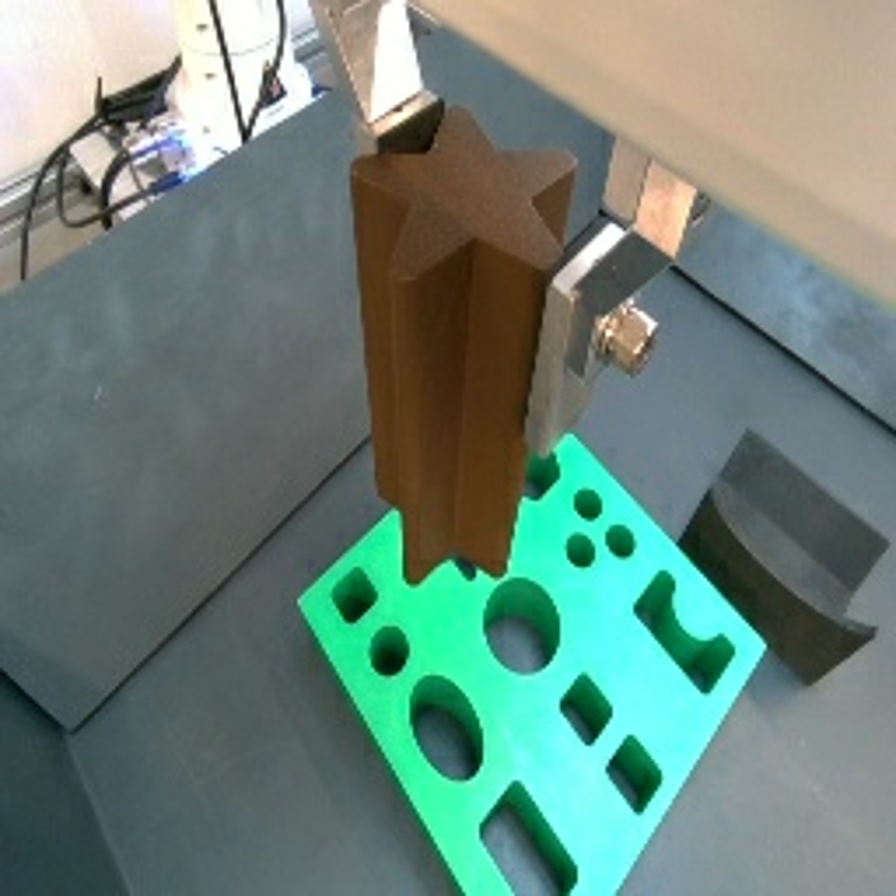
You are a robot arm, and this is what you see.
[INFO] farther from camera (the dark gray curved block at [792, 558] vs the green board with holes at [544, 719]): the dark gray curved block
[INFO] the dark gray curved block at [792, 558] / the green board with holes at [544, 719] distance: 25.3 cm
